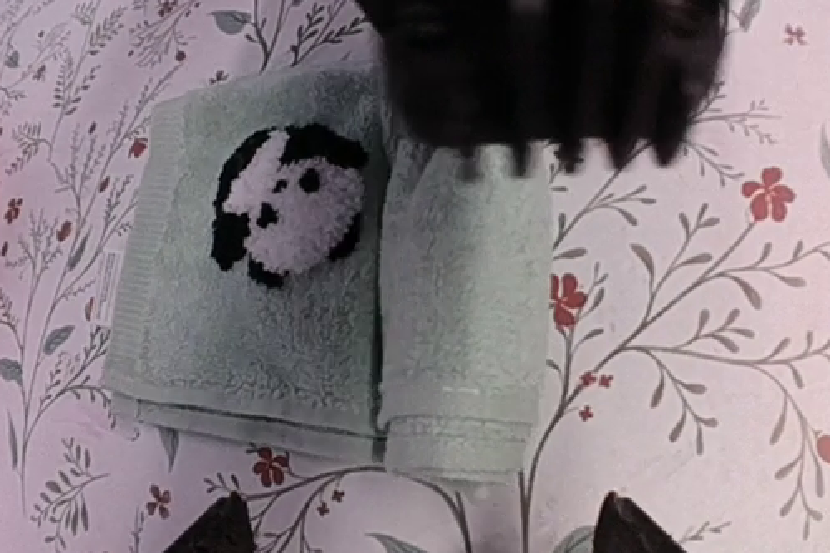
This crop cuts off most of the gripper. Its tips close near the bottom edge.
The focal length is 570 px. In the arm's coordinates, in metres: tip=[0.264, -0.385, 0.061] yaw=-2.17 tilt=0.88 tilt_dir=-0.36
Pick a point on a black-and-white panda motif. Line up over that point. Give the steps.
Black-and-white panda motif: pixel (288, 203)
Where the gripper would land: (481, 506)
Gap right in the image ~ -0.055 m
Gap up in the image ~ 0.089 m
Image right, in the arm's axes = (cos(yaw), sin(yaw)) = (cos(-2.17), sin(-2.17)) = (-0.564, -0.826)
Image up, in the arm's axes = (-sin(yaw), cos(yaw)) = (0.826, -0.564)
Move = gap right * image right + gap up * image up = -0.055 * (-0.564, -0.826) + 0.089 * (0.826, -0.564) = (0.105, -0.005) m
Goal = tip + move = (0.264, -0.385) + (0.105, -0.005) = (0.369, -0.390) m
Length of the move = sqrt(0.105**2 + (-0.005)**2) = 0.105 m
Lined up to begin with (within 0.02 m)? 0.105 >= 0.02, so no
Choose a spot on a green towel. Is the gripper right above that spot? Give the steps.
Green towel: pixel (332, 299)
Where the gripper would land: (481, 506)
Gap right in the image ~ -0.038 m
Gap up in the image ~ 0.058 m
Image right, in the arm's axes = (cos(yaw), sin(yaw)) = (cos(-2.17), sin(-2.17)) = (-0.564, -0.826)
Image up, in the arm's axes = (-sin(yaw), cos(yaw)) = (0.826, -0.564)
Move = gap right * image right + gap up * image up = -0.038 * (-0.564, -0.826) + 0.058 * (0.826, -0.564) = (0.069, -0.001) m
Goal = tip + move = (0.264, -0.385) + (0.069, -0.001) = (0.333, -0.386) m
Length of the move = sqrt(0.069**2 + (-0.001)**2) = 0.069 m
Lined up (within 0.02 m)? 0.069 >= 0.02, so no
